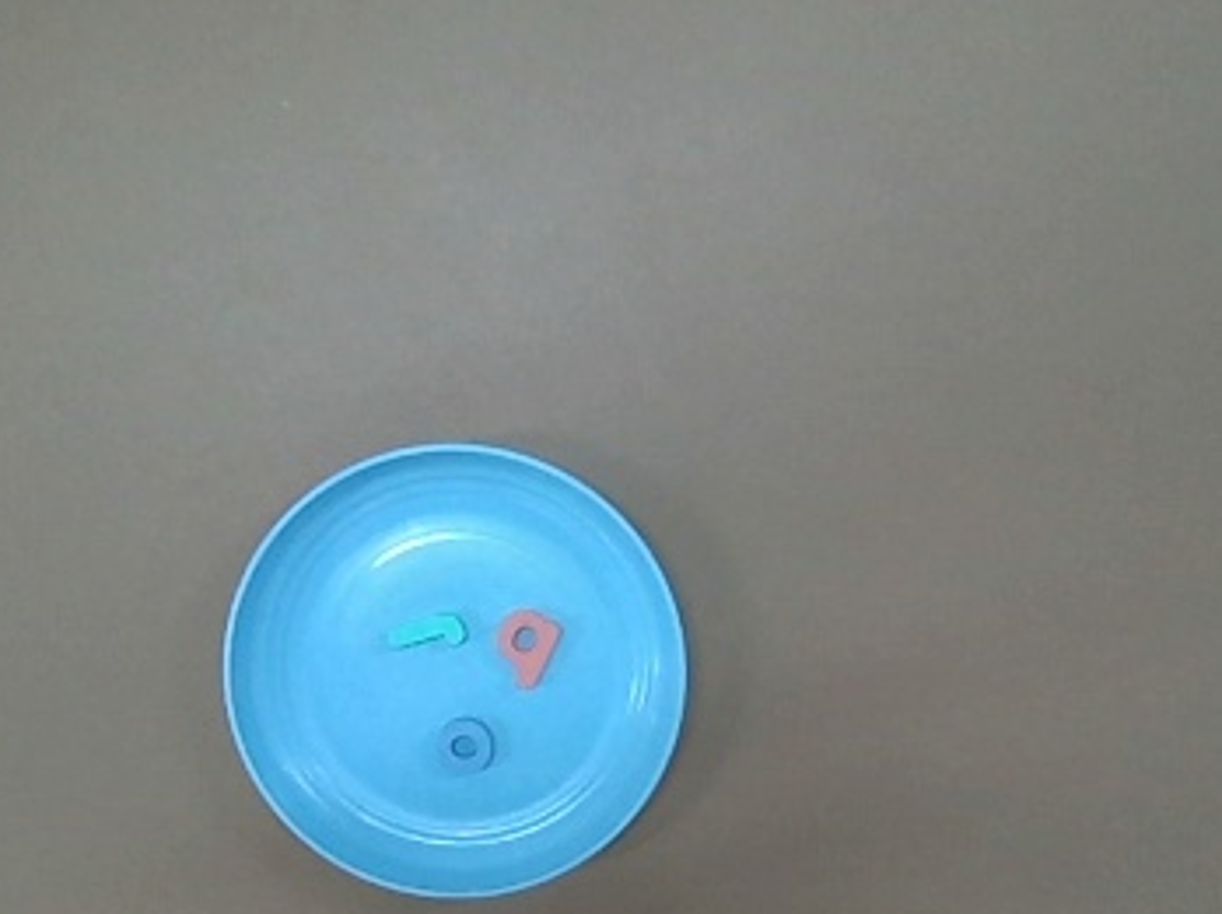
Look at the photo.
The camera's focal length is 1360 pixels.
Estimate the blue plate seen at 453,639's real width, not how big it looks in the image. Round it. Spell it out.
Eight inches.
